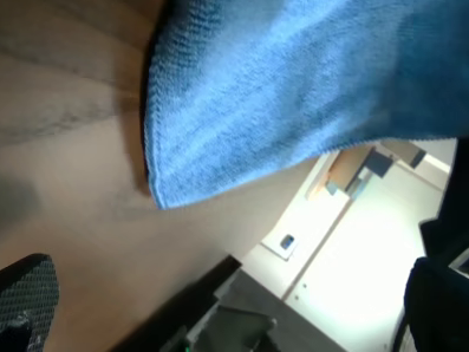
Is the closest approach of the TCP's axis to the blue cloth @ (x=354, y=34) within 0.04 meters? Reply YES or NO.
NO
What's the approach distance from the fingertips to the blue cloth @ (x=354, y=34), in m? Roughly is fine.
0.11 meters
